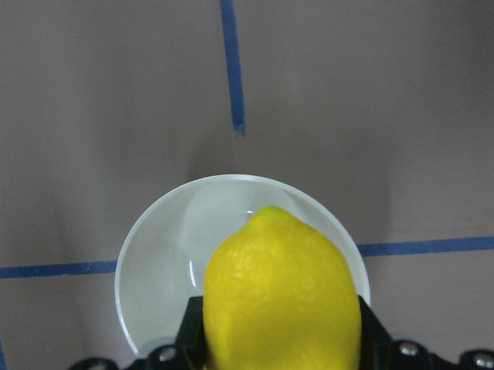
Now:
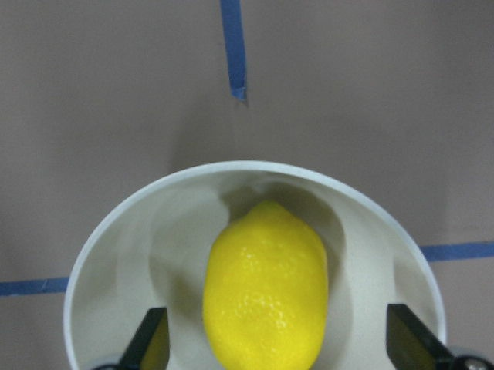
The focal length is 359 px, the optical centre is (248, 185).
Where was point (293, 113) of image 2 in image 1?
[277, 143]
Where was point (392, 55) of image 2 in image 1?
[347, 104]
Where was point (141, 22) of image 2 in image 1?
[172, 77]
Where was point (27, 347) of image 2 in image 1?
[70, 317]
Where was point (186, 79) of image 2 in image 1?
[202, 117]
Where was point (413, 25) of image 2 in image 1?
[361, 83]
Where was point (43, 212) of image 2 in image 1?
[92, 211]
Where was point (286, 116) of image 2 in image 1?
[272, 145]
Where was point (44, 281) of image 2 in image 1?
[88, 264]
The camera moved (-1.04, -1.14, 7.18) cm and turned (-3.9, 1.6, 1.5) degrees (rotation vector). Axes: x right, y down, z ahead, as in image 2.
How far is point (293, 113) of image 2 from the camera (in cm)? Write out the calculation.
Same point in image 1: (277, 143)
Lens distortion: small
With the camera's turn undone = (277, 143) rotated by (3.9, -1.6, -1.5) degrees = (266, 117)
Shift in x = 266 - 293 = -27 px
Pixels from centre = 266 - 248 = 18 px
Depth = (focal length * move right - pixels from centre * move ahead) / shift = (359 * (-1.04) - 18 * 7.18) / (-27) = (-373.36 - 129.24) / (-27) = -502.6 / (-27) = 18.6 cm
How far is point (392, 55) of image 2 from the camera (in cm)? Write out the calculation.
Same point in image 1: (347, 104)
Lens distortion: small
With the camera's turn undone = (347, 104) rotated by (3.9, -1.6, -1.5) degrees = (335, 76)
Shift in x = 335 - 392 = -57 px
Pixels from centre = 335 - 248 = 87 px
Depth = (focal length * move right - pixels from centre * move ahead) / shift = (359 * (-1.04) - 87 * 7.18) / (-57) = (-373.36 - 624.66) / (-57) = -998.02 / (-57) = 17.5 cm
